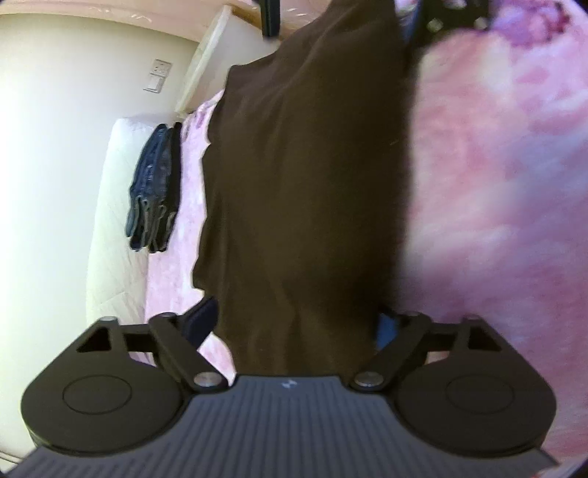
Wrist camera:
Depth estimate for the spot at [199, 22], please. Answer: 32.6 in.
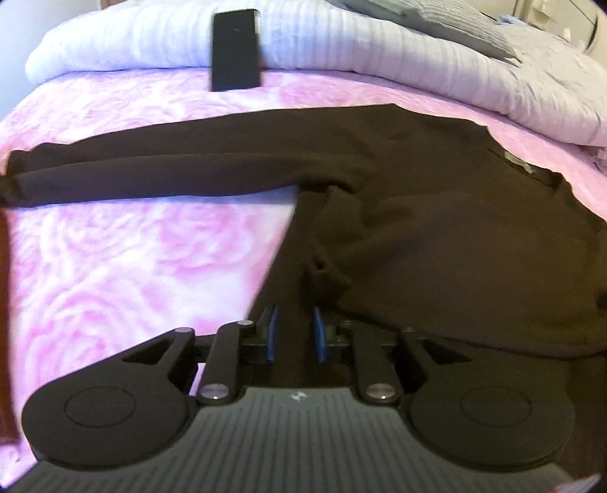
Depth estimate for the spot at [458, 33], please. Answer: 12.7 in.
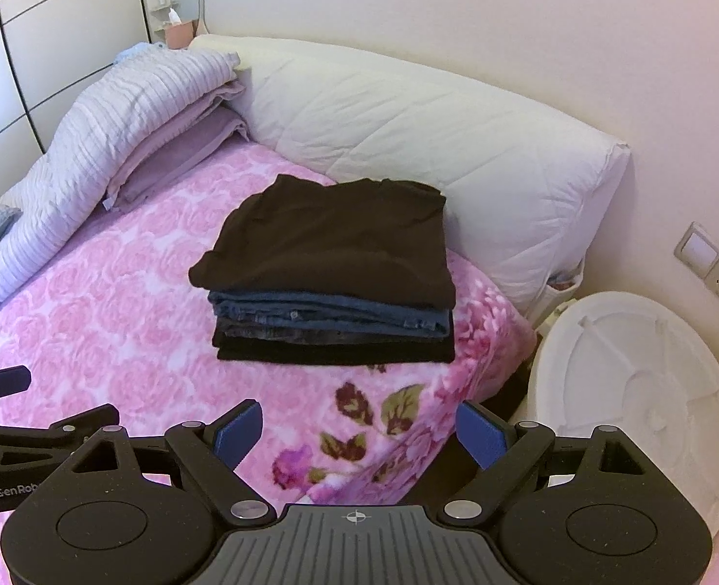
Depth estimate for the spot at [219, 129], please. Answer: 31.8 in.
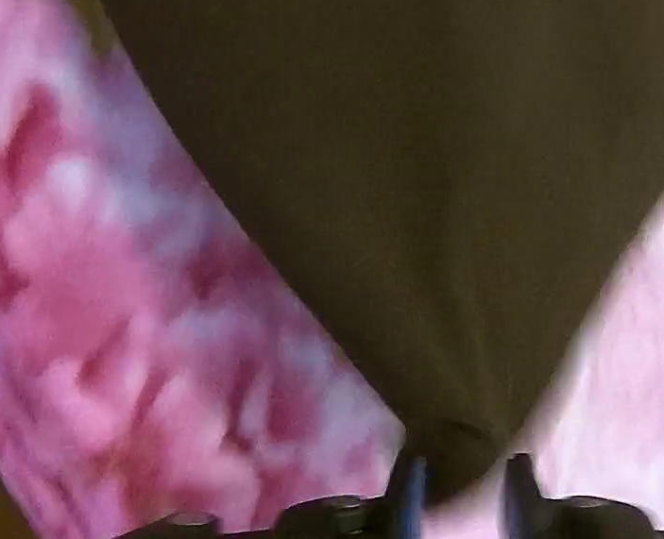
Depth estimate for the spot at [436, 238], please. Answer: 6.3 in.
